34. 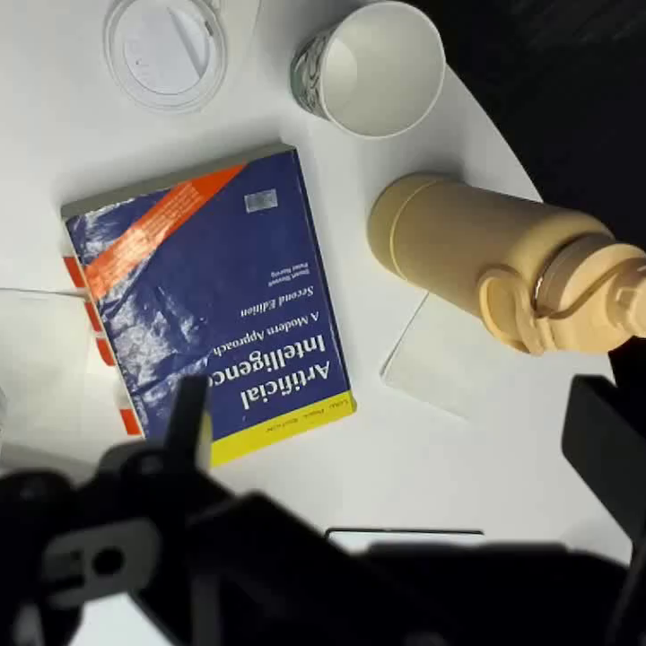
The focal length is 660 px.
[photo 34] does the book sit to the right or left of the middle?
left

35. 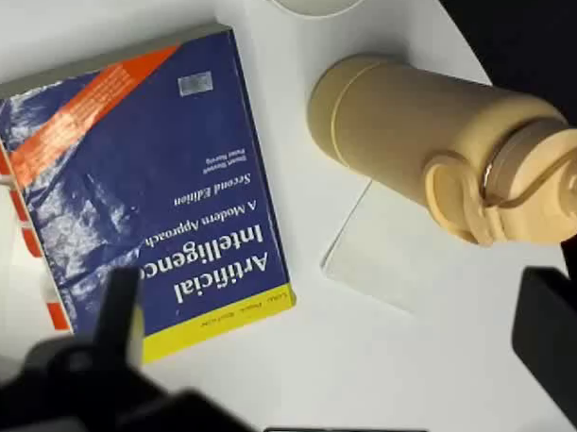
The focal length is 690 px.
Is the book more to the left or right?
left

